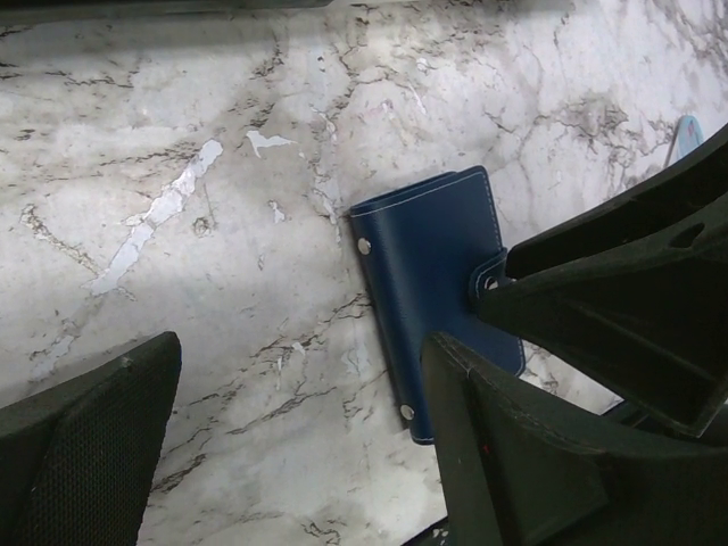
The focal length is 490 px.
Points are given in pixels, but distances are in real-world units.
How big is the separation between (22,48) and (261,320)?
0.349 ft

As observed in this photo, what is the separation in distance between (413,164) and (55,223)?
0.492 ft

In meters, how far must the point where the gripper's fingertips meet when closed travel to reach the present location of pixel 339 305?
0.05

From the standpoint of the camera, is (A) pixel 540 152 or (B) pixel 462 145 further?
(A) pixel 540 152

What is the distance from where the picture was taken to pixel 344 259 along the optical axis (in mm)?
199

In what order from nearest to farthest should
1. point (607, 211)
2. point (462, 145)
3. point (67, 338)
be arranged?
point (67, 338) → point (607, 211) → point (462, 145)

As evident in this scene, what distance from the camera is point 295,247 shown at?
183mm

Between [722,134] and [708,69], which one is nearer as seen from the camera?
[722,134]

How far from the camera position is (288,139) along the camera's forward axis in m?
0.18

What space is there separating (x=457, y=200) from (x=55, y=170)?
153 mm

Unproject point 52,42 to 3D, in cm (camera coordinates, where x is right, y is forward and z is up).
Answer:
(-8.6, 13.0, 6.4)

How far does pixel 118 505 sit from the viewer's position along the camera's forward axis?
0.322 feet

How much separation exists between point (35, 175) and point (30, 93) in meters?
0.02

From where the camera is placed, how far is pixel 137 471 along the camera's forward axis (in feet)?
0.36

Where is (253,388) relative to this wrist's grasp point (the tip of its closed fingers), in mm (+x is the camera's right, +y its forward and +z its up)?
(-19, 23, -20)

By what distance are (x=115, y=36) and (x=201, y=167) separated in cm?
4.5

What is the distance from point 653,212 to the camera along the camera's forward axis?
18.6 centimetres

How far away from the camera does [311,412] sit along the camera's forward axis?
0.615ft

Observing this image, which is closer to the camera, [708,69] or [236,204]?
[236,204]

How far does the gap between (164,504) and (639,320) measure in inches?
6.41

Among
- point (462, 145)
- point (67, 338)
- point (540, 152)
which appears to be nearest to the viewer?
point (67, 338)

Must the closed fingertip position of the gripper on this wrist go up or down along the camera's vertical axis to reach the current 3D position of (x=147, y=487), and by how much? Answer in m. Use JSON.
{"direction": "down", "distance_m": 0.032}

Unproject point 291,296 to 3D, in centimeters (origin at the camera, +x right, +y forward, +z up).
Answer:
(-2.7, 18.2, -0.9)

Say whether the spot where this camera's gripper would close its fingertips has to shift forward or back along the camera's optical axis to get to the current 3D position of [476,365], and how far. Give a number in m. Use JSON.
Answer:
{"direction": "back", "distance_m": 0.036}

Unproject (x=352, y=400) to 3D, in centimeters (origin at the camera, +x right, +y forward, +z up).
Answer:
(-0.5, 20.1, -5.2)

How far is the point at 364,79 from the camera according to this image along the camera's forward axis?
0.21 meters

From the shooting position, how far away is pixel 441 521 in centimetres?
23.9
